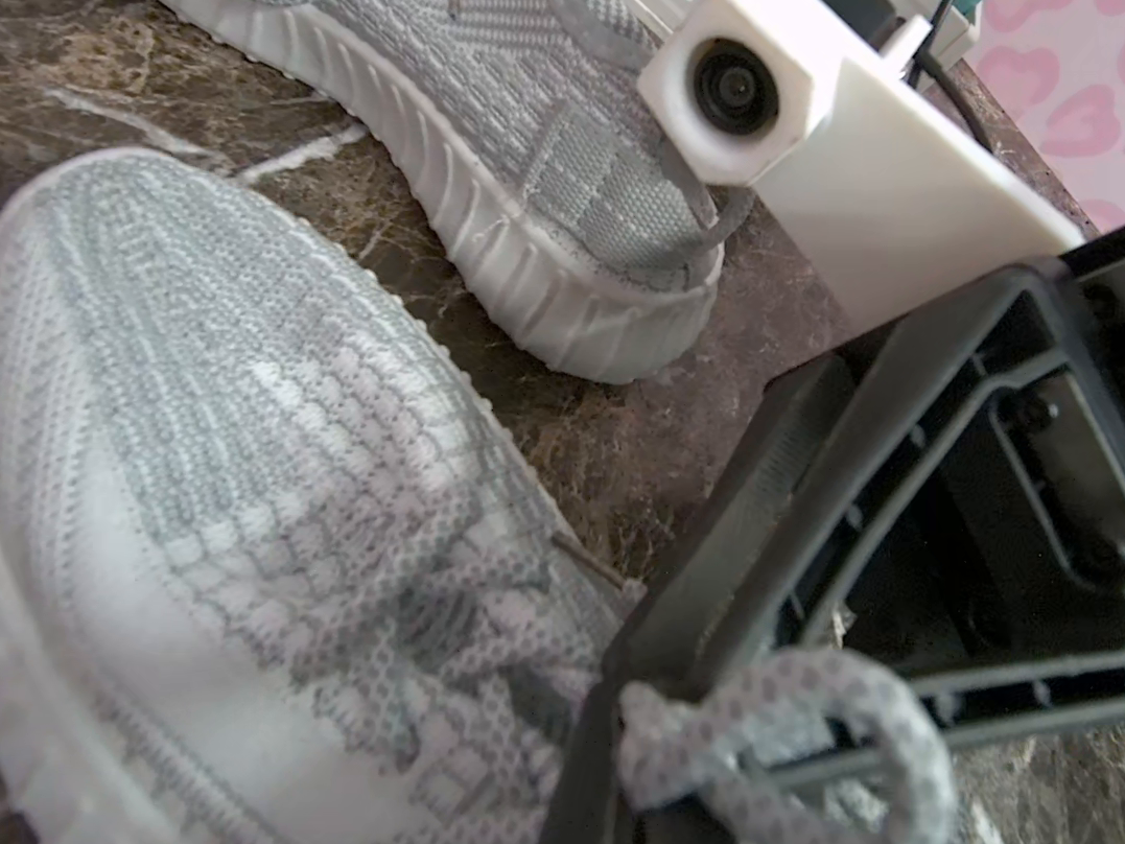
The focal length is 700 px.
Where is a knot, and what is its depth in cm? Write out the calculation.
Location: (768, 708)
Opposite edges: (626, 687), (955, 808)
Span in the image = sqrt((955 - 626)^2 + (808 - 687)^2) = 351 px
Actual span: about 3.6 cm
Depth = focal length * actual span / span in the image = 700 * 3.6 / 351 = 7.2 cm
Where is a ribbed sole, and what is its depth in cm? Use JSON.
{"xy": [608, 330], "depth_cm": 18.6}
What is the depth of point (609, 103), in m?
0.157
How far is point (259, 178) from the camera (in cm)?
18.4
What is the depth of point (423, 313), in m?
0.192
